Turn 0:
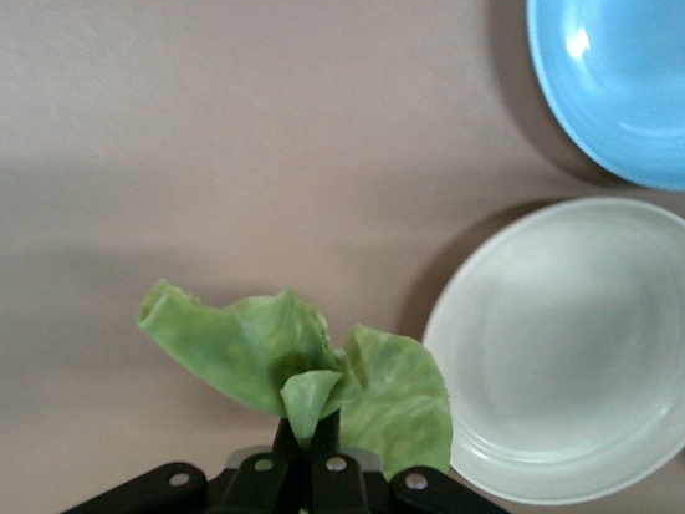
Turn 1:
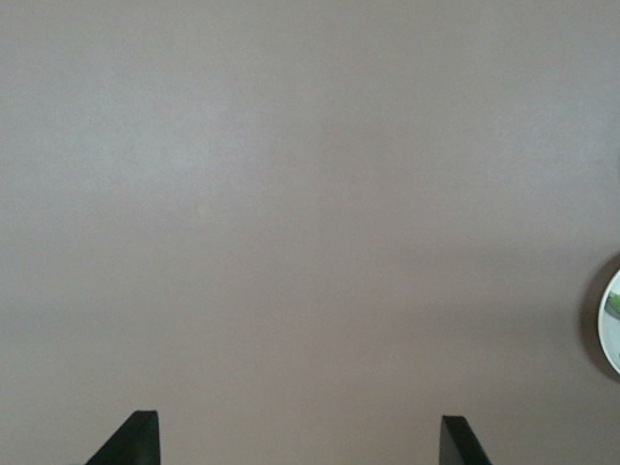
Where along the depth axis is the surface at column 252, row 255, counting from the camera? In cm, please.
approximately 61.5 cm
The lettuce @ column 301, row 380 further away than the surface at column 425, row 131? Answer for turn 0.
no
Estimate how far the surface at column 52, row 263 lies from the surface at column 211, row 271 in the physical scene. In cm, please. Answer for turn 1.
approximately 20.7 cm
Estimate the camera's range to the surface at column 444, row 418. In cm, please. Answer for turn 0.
approximately 14.9 cm
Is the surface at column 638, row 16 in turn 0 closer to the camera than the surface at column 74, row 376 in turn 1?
yes
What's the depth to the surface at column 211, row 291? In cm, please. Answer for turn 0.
approximately 27.4 cm
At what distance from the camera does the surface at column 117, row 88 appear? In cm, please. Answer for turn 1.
approximately 60.4 cm
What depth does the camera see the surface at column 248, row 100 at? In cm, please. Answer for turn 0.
approximately 25.0 cm
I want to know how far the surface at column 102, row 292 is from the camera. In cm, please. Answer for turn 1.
approximately 62.8 cm
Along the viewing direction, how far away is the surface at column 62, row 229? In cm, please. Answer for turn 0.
approximately 25.7 cm
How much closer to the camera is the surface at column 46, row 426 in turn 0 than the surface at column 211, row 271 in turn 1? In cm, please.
33.5 cm
